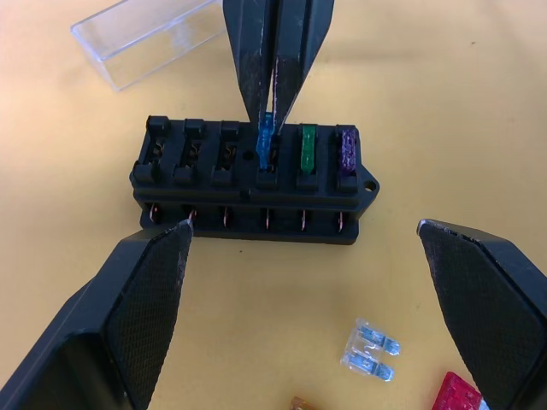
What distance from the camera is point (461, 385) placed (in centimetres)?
11.5

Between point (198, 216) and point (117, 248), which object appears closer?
point (117, 248)

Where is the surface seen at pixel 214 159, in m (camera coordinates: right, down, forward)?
(-0.023, -0.017, 0.134)

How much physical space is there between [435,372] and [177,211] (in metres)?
0.115

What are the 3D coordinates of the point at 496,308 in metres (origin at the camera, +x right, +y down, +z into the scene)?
(0.046, 0.022, 0.069)

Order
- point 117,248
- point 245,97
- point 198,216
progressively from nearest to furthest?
point 117,248 < point 245,97 < point 198,216

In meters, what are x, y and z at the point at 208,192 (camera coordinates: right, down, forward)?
(-0.025, -0.004, 0.130)

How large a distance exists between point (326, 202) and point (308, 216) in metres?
0.014

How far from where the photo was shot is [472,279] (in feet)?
0.250

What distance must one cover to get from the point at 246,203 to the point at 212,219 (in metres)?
0.021

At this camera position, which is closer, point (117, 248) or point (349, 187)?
point (117, 248)

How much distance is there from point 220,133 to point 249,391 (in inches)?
3.84

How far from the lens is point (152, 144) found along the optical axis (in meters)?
0.140

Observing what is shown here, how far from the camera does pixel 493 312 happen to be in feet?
0.228

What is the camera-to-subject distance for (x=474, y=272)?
0.246ft

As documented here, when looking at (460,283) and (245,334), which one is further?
(245,334)

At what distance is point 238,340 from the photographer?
12.4 centimetres

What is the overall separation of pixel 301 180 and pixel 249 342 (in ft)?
0.208

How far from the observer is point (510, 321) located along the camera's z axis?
0.212 feet

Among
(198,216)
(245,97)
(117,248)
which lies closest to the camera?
(117,248)

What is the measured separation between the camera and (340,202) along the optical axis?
129mm

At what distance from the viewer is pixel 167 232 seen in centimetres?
8.4
